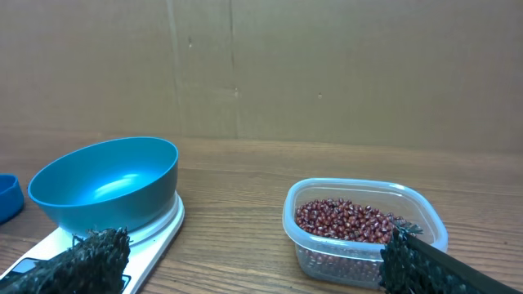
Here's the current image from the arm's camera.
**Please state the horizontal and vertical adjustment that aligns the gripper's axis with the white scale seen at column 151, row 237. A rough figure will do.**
0.13 metres to the left, 0.16 metres down

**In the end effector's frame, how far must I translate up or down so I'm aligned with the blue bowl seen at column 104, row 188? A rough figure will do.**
0.15 metres down

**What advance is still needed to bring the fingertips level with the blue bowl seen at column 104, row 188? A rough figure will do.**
0.25 metres

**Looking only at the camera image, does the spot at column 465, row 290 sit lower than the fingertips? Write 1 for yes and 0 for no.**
1

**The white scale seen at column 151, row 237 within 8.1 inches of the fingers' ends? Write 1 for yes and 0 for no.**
0

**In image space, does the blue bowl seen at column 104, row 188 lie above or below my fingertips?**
above

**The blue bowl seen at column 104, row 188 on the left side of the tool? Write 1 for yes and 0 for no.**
1

